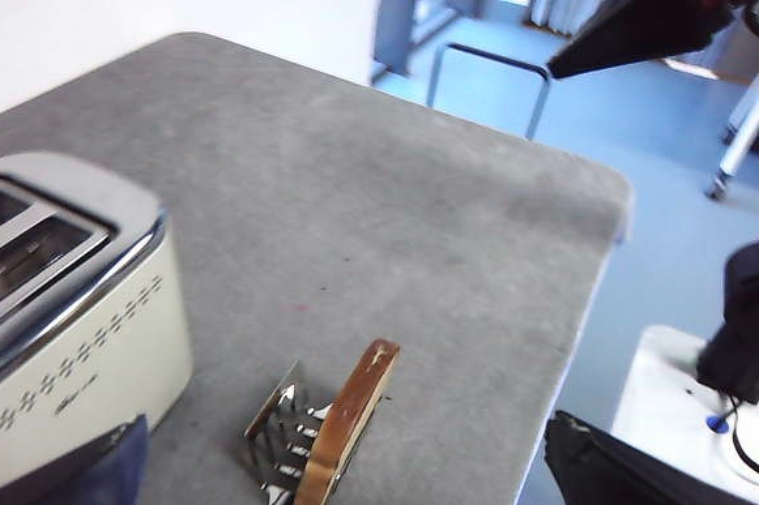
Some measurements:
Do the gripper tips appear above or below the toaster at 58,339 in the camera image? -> Below.
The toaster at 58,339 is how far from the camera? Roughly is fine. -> 32 centimetres.
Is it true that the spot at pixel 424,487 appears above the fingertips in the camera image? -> No.
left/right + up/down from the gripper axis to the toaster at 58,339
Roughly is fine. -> 16 centimetres to the left, then 6 centimetres down.
